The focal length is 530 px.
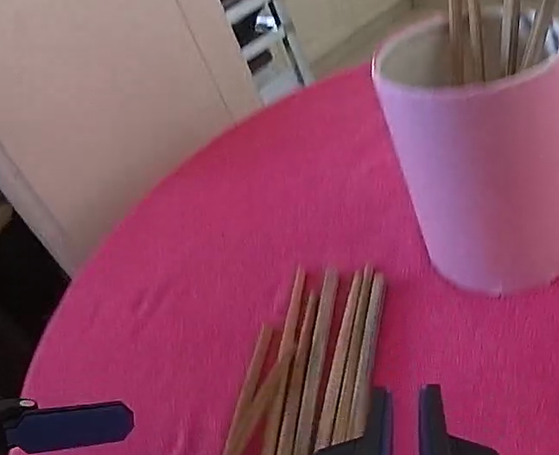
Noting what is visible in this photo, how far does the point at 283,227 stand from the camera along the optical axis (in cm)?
33.5

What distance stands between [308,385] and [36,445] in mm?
127

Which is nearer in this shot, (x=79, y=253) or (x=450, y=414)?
(x=450, y=414)

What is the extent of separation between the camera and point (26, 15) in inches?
16.51

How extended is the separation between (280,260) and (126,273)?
12.5 centimetres

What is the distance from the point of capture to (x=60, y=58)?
45.6 centimetres

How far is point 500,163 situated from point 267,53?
0.964 metres

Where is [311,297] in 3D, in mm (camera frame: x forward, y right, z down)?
(279, 16, 37)

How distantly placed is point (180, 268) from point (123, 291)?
0.047m

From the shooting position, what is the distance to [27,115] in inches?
17.62

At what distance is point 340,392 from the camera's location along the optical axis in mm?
227

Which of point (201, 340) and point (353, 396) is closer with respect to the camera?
point (353, 396)

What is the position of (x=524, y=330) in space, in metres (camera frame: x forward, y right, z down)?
(0.213, 0.106, 0.045)

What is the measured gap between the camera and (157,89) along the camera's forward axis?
53.7 cm

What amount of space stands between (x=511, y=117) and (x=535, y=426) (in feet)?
0.391

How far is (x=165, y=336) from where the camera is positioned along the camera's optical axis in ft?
1.002

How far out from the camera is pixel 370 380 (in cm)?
22.5

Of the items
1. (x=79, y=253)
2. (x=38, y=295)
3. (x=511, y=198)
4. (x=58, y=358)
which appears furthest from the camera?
(x=38, y=295)

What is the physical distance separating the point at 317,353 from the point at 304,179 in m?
0.148

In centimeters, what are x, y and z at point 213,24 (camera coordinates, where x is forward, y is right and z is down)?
(56.4, -8.1, -22.3)

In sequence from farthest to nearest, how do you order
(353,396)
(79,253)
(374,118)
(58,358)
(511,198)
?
1. (79,253)
2. (374,118)
3. (58,358)
4. (353,396)
5. (511,198)

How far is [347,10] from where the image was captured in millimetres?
2190
